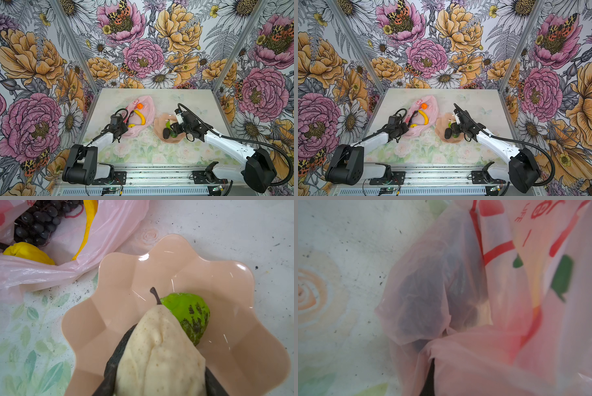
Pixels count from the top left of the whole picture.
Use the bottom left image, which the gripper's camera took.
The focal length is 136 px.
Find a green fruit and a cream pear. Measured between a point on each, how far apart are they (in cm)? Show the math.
Green fruit: pixel (190, 313), depth ≈ 14.8 cm
Cream pear: pixel (159, 353), depth ≈ 7.6 cm
Offset across the image ≈ 3.6 cm
Depth offset = 14.8 - 7.6 = 7.2 cm
Straight-line distance = √(offset across the image² + depth offset²) = √(3.6² + 7.2²) = 8.0 cm
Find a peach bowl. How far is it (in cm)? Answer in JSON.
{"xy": [242, 294], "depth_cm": 16.4}
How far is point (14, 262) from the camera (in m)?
0.196
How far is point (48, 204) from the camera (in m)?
0.293
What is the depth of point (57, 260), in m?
0.292
